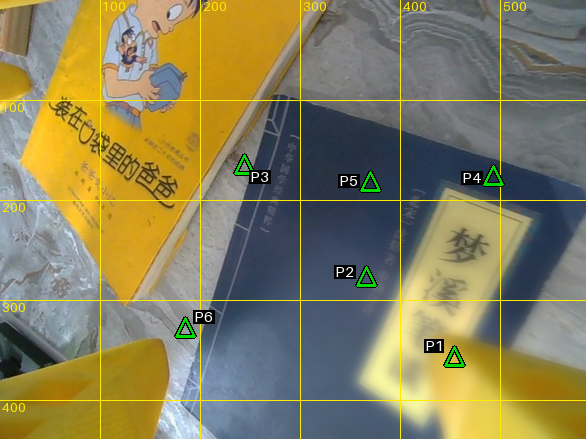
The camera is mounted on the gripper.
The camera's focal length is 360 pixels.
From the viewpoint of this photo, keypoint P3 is 18.9 cm away.
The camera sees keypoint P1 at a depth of 7.9 cm.
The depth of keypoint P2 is 15.7 cm.
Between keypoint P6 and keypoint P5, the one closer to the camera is keypoint P5.
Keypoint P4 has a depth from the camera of 12.8 cm.
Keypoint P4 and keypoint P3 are 11.7 cm apart.
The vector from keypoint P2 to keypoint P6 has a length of 12.1 cm.
